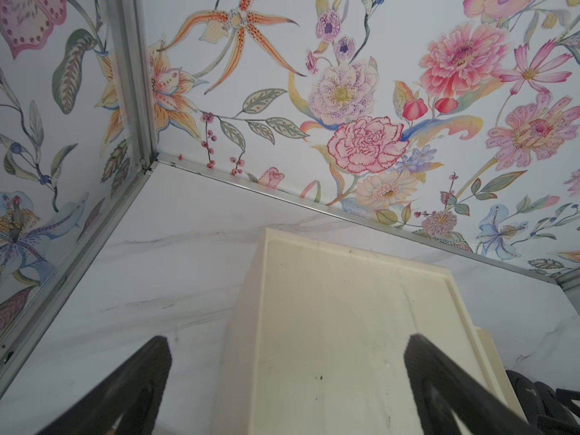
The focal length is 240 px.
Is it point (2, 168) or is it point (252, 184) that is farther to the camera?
point (252, 184)

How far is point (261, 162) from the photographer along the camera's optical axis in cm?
54.7

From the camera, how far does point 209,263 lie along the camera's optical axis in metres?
0.416

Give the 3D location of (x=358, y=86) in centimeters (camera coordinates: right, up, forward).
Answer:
(11.9, 21.5, 42.1)

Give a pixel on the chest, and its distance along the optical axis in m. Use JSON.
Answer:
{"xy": [341, 320], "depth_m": 0.182}

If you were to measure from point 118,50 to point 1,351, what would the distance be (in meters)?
0.420

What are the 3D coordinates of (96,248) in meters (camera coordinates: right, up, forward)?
(-0.296, -0.045, 0.374)

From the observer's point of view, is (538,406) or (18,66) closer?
(18,66)

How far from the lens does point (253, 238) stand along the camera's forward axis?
0.471 m

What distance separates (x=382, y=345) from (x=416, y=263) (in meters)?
0.093

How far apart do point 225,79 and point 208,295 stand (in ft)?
1.138

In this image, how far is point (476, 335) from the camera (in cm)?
21.3

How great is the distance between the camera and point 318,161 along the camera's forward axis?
53.5 cm

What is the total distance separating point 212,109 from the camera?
0.470m

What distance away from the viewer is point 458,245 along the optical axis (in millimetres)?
686

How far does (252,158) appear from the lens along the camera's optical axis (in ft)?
1.774

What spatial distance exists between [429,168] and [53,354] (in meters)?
0.678

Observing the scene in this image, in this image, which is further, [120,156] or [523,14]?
[120,156]
